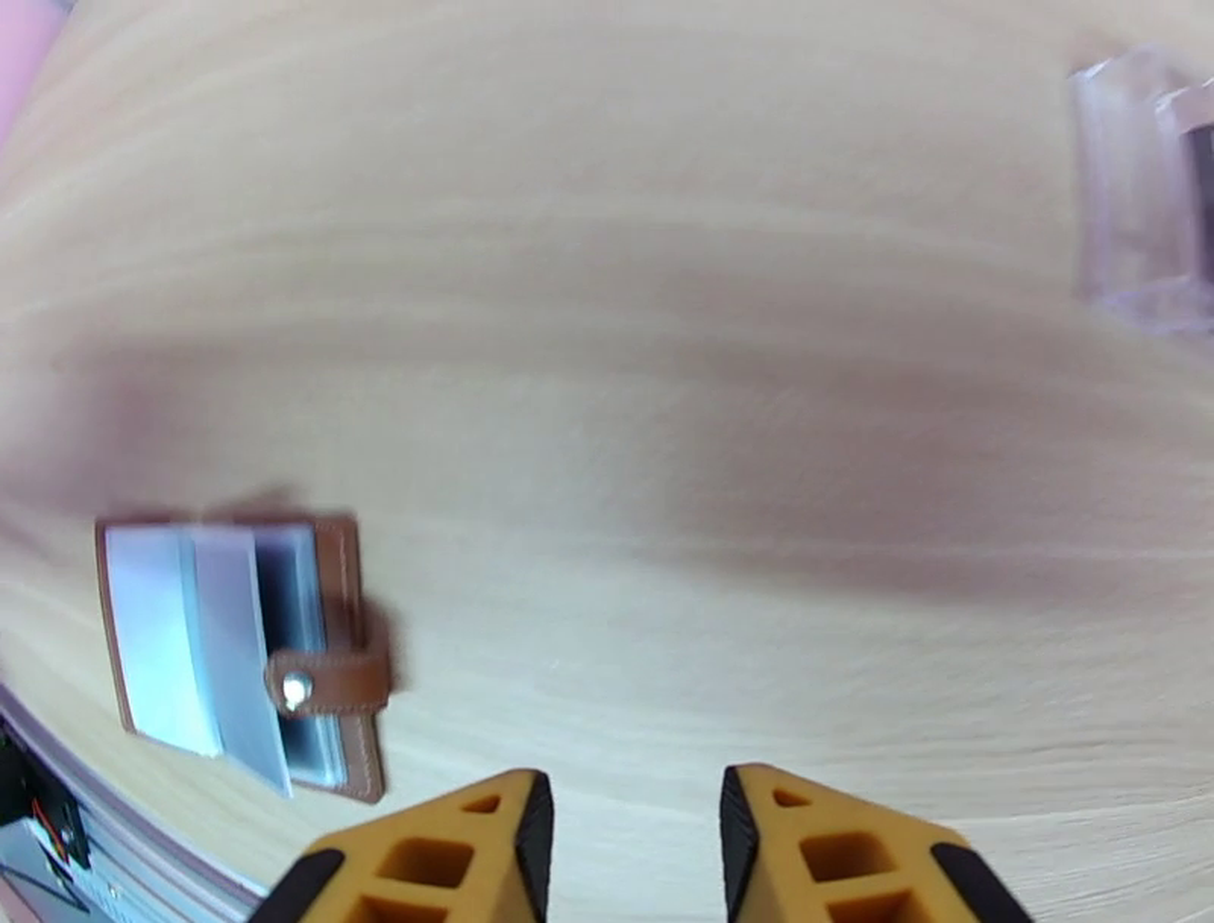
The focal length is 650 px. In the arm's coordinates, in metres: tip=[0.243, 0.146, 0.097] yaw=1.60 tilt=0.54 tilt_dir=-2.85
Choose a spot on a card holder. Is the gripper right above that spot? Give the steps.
Card holder: at (246, 648)
Where the gripper would land: (690, 658)
Error right in the picture ~ -0.148 m
Error up in the picture ~ -0.006 m
Picture right, in the arm's axes = (cos(yaw), sin(yaw)) = (cos(1.60), sin(1.60)) = (-0.029, 1.000)
Picture up, in the arm's axes = (-sin(yaw), cos(yaw)) = (-1.000, -0.029)
Move = error right * picture right + error up * picture up = -0.148 * (-0.029, 1.000) + (-0.006) * (-1.000, -0.029) = (0.010, -0.148) m
Goal = tip + move = (0.243, 0.146) + (0.010, -0.148) = (0.253, -0.002) m
Length of the move = sqrt(0.010**2 + (-0.148)**2) = 0.148 m
Lined up (within 0.02 m)? 0.148 >= 0.02, so no
